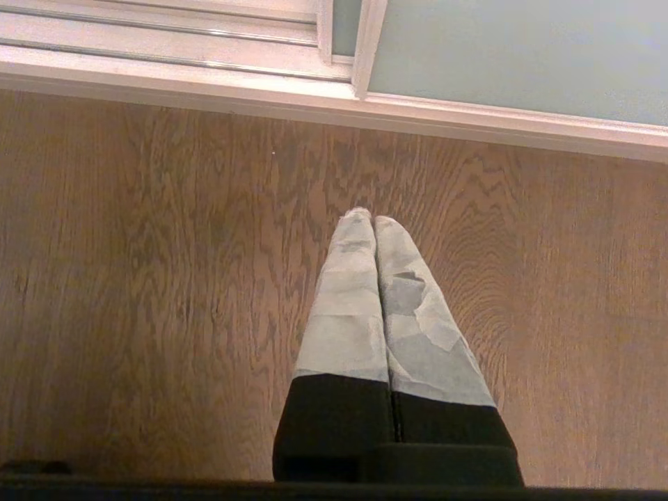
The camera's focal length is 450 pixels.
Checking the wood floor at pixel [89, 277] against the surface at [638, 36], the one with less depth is the surface at [638, 36].
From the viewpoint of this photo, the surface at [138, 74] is 53 centimetres away.
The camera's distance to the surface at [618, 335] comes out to 61 centimetres.
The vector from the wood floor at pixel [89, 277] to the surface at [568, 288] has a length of 64 centimetres.
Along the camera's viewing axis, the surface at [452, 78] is 46 centimetres out.
